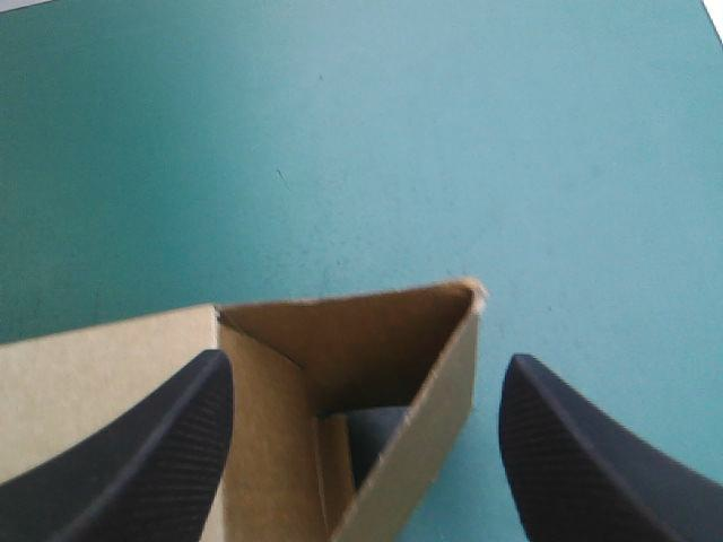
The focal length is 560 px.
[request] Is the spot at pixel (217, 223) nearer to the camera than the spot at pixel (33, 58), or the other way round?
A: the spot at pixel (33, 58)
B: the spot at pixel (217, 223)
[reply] B
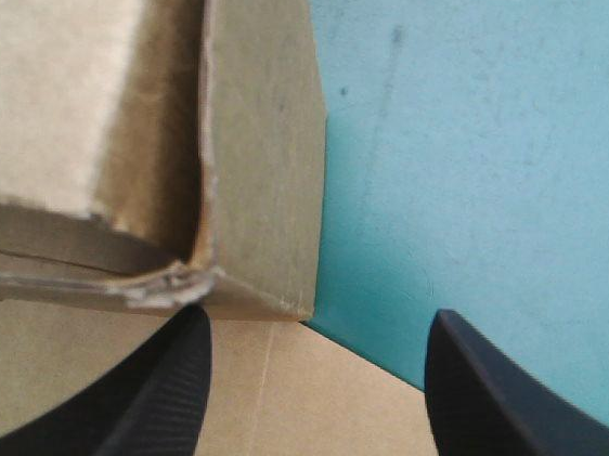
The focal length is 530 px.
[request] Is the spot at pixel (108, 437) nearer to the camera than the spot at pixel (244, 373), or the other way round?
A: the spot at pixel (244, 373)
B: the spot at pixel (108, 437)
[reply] B
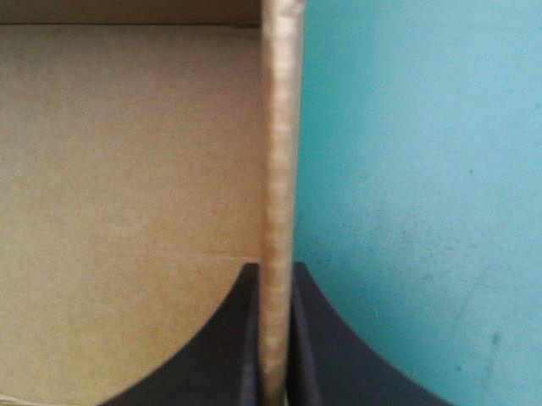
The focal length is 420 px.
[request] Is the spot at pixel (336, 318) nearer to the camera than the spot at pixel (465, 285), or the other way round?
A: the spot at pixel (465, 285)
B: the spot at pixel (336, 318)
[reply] B
